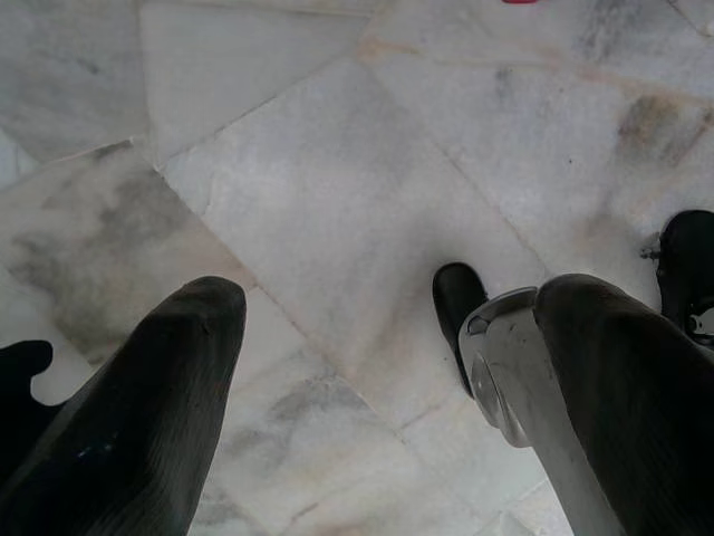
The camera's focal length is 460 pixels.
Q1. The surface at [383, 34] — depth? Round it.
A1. Approx. 23 inches.

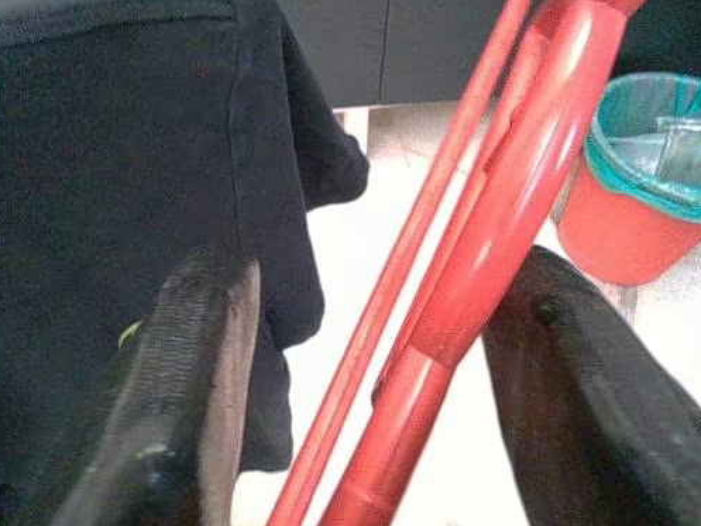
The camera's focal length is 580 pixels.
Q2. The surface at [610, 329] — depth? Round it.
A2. Approx. 3 inches.

